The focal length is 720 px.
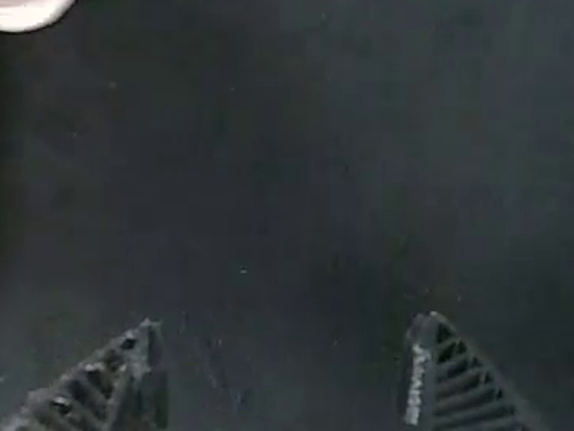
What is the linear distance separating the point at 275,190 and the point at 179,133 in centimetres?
3.0

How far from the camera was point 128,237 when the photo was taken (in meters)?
0.19

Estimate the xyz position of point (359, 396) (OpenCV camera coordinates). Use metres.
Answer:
(0.019, 0.048, 0.193)

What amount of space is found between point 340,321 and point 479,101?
7.2 cm

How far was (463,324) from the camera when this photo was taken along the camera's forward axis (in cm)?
19.9

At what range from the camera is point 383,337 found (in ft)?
0.64

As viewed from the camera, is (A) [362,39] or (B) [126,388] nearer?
(B) [126,388]

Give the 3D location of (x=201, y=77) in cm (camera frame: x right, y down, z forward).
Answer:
(-2.3, -3.8, 19.9)

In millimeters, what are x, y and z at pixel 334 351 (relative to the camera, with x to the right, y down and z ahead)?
(13, 36, 194)

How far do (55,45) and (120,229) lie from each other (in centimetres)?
5.3

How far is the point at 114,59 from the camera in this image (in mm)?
197

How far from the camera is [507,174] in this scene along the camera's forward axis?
0.21 metres

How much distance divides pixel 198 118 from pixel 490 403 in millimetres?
117

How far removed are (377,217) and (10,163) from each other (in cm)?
10.0

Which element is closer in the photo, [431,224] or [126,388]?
[126,388]

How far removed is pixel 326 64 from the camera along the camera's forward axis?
0.668ft

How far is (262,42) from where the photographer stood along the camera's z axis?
202mm

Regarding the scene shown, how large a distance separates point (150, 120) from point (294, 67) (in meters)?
0.04

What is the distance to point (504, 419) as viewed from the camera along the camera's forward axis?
0.10 meters

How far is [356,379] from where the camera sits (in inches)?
7.61
